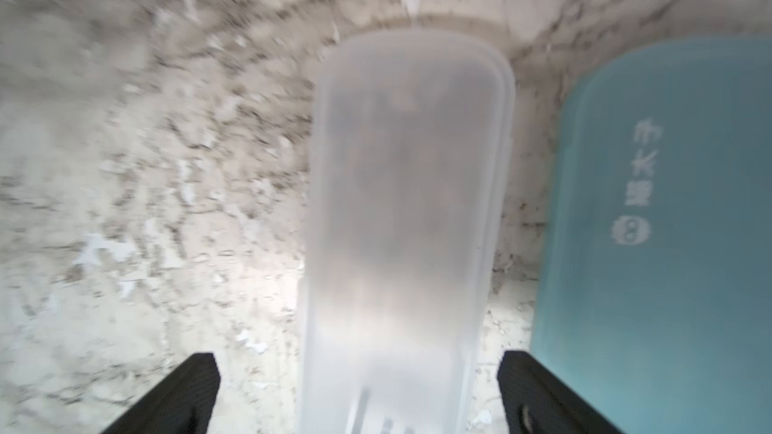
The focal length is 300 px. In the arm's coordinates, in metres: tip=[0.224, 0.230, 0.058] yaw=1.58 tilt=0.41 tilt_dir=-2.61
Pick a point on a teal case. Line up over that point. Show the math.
Teal case: pixel (657, 334)
Going straight down, the gripper lands at: (373, 301)
Gap right in the picture ≈ 0.108 m
Gap up in the picture ≈ 0.003 m
Picture right, in the arm's axes = (cos(yaw), sin(yaw)) = (cos(1.58), sin(1.58)) = (-0.009, 1.000)
Picture up, in the arm's axes = (-sin(yaw), cos(yaw)) = (-1.000, -0.009)
Move = gap right * picture right + gap up * picture up = 0.108 * (-0.009, 1.000) + 0.003 * (-1.000, -0.009) = (-0.004, 0.108) m
Target = tip + move = (0.224, 0.230) + (-0.004, 0.108) = (0.220, 0.338) m
Distance to move = sqrt((-0.004)^2 + 0.108^2) = 0.108 m
Lined up to begin with (within 0.02 m)? 0.108 >= 0.02, so no
